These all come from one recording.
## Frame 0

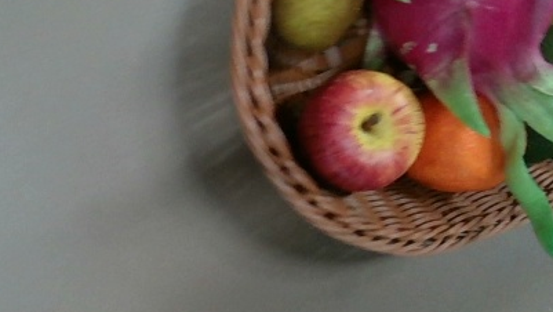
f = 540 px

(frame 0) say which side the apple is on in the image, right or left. right
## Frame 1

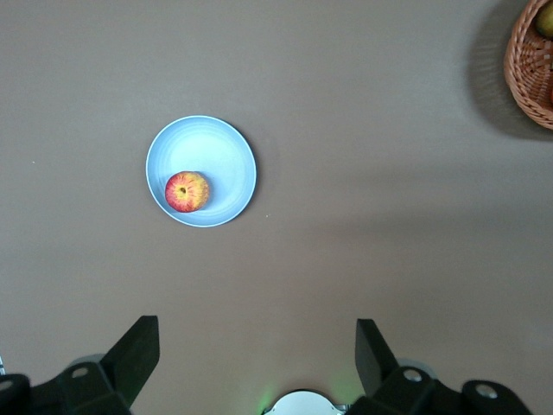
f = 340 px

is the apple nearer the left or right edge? left
